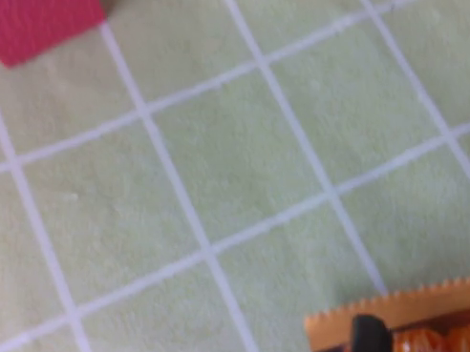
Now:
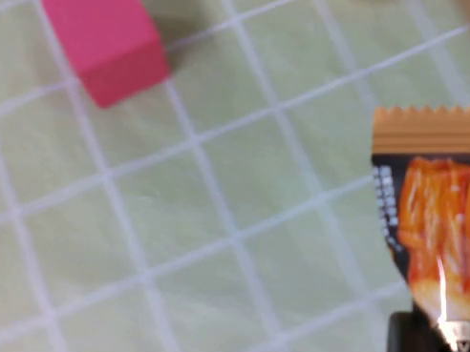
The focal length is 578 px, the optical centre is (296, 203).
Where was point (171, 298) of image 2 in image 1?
[113, 345]
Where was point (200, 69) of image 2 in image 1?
[150, 9]
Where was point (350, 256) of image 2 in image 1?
[377, 271]
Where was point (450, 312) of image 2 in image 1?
out of view
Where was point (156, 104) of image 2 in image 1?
[86, 61]
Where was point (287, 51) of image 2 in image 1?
out of view
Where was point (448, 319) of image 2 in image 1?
out of view
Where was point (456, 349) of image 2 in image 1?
out of view
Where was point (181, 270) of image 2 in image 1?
[128, 303]
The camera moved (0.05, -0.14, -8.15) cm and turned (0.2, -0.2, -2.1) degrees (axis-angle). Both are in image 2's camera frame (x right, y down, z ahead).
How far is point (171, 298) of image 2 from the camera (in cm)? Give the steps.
Same point in image 1: (113, 345)
Lens distortion: small
With the camera's turn undone = (113, 345) rotated by (-0.2, 0.2, 2.1) degrees = (110, 340)
Parallax in x = 110 − 171 = -61 px
Pixels from centre = 110 − 296 = -186 px
Depth = (focal length × move right − pixels from centre × move ahead) ÷ parallax = (578 × 0.05 − (-186) × (-8.15)) ÷ (-61) = (28.9 − 1515.9) ÷ (-61) = -1487 ÷ (-61) = 24.4 cm
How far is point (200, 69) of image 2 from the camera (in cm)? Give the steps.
Same point in image 1: (150, 9)
Lens distortion: small
With the camera's turn undone = (150, 9) rotated by (-0.2, 0.2, 2.1) degrees = (159, 6)
Parallax in y = 6 − 69 = -63 px
Pixels from centre = 6 − 203 = -197 px
Depth = (focal length × move down − pixels from centre × move ahead) ÷ parallax = (578 × (-0.14) − (-197) × (-8.15)) ÷ (-63) = (-80.92 − 1605.55) ÷ (-63) = -1686.47 ÷ (-63) = 26.8 cm
